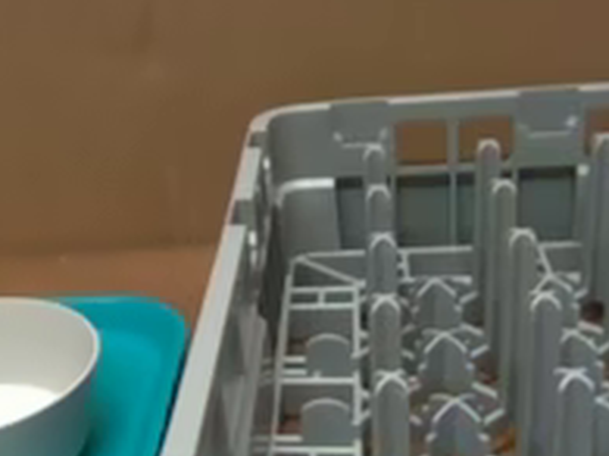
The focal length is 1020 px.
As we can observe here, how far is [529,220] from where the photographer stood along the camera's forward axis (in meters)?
0.567

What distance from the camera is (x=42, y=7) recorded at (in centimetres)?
59.0

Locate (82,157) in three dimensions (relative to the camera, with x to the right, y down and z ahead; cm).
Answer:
(-14.0, -4.4, 62.6)

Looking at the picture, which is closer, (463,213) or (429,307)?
(429,307)

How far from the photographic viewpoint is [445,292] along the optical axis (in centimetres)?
48.9

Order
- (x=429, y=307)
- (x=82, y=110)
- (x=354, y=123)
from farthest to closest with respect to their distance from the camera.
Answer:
1. (x=82, y=110)
2. (x=354, y=123)
3. (x=429, y=307)

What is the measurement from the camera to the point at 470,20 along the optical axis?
58.0cm

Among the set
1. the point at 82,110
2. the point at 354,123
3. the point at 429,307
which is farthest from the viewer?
the point at 82,110

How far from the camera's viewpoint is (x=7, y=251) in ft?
2.146

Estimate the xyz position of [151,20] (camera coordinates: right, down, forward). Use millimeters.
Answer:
(-90, -120, 590)

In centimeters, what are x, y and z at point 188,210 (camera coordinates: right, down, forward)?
(-7.4, -1.1, 63.7)

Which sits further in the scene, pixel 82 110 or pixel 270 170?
pixel 82 110

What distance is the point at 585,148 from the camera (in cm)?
55.7

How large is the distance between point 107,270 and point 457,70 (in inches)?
9.25

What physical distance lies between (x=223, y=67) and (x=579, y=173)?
204 mm

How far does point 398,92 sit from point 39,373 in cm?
26.5

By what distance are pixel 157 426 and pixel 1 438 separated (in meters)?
0.081

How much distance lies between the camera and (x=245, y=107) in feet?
1.991

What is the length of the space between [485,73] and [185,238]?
20.4 cm

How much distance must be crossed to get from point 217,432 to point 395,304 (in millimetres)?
207

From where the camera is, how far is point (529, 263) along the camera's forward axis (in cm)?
40.0

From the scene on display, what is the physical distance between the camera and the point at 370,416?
1.399 feet
